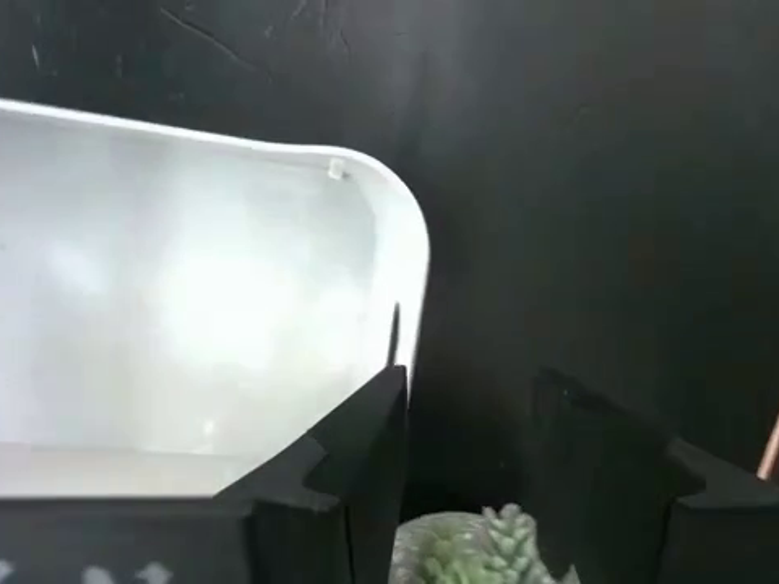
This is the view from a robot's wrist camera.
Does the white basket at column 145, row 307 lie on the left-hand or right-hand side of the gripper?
Going by the photo, left.

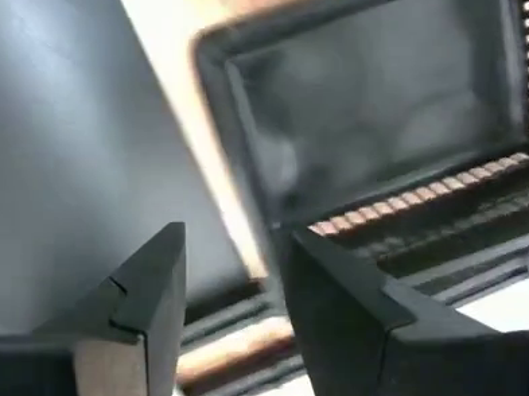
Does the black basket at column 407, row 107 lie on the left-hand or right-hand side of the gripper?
Going by the photo, right.

